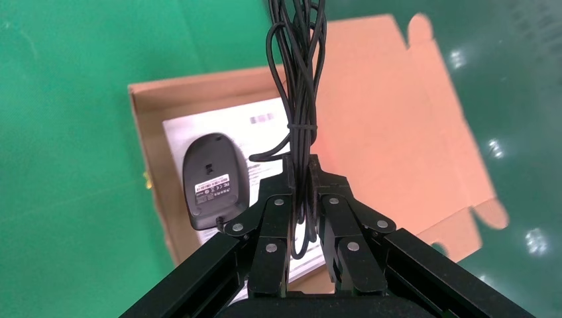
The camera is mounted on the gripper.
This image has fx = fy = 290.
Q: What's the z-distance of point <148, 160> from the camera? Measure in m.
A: 0.287
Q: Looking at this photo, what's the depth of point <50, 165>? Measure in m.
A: 0.254
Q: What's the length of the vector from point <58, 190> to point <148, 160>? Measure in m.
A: 0.077
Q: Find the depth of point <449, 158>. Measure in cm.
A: 38.2
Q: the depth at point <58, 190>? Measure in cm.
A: 25.2
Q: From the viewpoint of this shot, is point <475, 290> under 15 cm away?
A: yes
